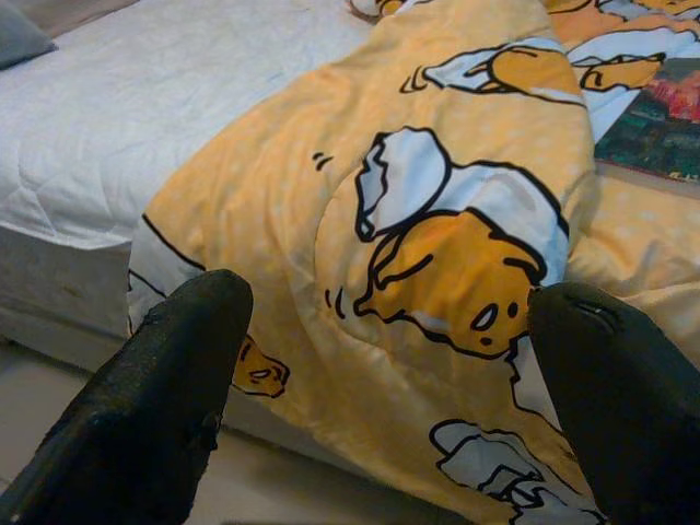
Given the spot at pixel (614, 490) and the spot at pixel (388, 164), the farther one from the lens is the spot at pixel (388, 164).
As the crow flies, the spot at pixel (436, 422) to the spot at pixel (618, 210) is 0.26 m.
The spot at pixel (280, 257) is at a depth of 0.41 m.
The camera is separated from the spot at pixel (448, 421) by 0.45 m.
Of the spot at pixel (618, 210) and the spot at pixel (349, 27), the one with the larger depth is the spot at pixel (349, 27).
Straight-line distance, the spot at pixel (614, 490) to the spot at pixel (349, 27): 0.83 m.
